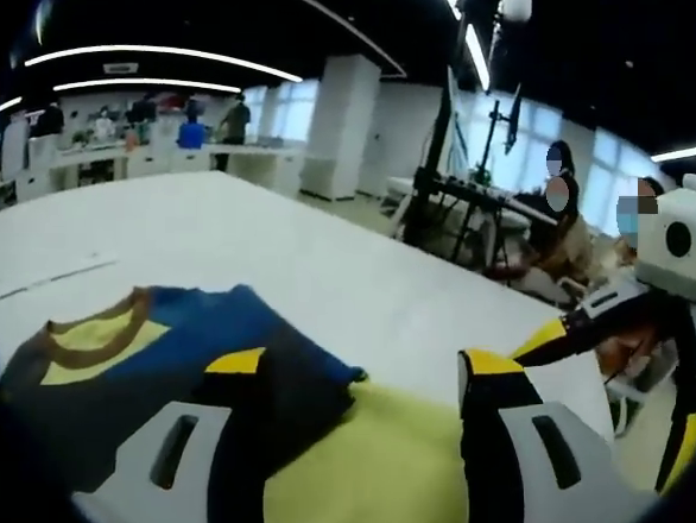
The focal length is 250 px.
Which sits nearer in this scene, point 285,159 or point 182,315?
point 182,315

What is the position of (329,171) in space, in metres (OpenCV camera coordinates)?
(-0.309, -1.443, 3.890)

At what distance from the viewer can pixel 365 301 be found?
0.922 feet

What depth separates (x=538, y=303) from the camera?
0.341 meters

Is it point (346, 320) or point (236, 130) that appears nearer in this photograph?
point (346, 320)

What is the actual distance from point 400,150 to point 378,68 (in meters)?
1.653

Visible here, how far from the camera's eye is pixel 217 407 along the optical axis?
0.216 feet

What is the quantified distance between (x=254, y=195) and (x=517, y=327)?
0.651 m

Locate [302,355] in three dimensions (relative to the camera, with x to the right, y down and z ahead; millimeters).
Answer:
(-35, 71, 179)

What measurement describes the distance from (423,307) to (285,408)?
0.668 ft

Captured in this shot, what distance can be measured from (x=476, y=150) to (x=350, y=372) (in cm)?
434.4

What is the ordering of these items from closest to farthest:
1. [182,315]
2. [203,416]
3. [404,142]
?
[203,416] < [182,315] < [404,142]

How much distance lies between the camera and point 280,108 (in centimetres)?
451.1

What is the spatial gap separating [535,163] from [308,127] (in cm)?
396.9

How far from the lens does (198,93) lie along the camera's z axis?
3.816m

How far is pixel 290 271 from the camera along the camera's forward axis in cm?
31.1

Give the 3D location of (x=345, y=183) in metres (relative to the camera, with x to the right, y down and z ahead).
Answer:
(-0.058, -1.312, 4.126)

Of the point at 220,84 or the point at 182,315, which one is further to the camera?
the point at 220,84

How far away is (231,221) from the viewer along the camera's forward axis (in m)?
0.426

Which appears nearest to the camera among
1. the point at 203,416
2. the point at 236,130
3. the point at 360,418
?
the point at 203,416

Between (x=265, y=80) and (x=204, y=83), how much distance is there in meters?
1.472

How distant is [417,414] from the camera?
15.2 cm

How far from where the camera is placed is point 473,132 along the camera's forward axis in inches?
134.52
